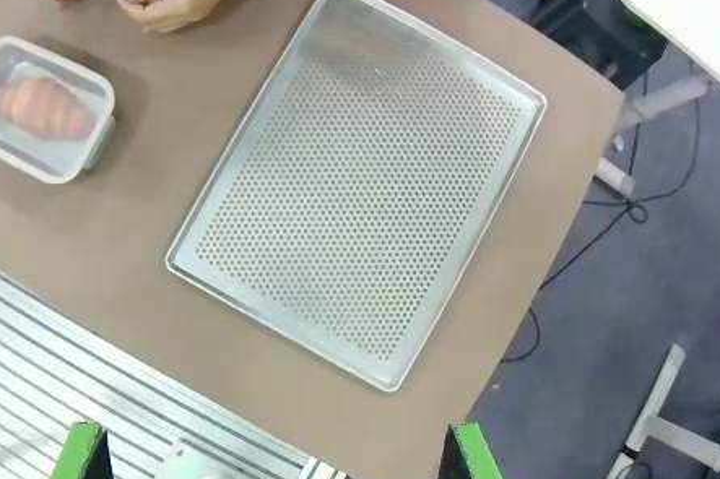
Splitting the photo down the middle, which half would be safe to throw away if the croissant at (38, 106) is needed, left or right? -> right
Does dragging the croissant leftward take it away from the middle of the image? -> yes
